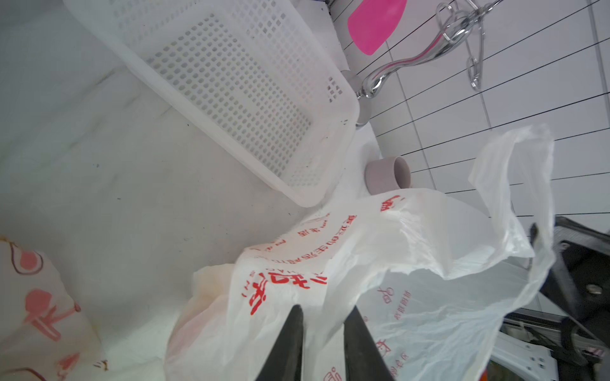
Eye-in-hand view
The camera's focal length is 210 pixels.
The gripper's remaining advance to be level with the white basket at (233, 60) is 15.6 inches.
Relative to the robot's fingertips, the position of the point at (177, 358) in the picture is lower.
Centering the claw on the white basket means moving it 6.0 inches left and 4.4 inches up.
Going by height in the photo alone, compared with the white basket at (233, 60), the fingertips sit lower.
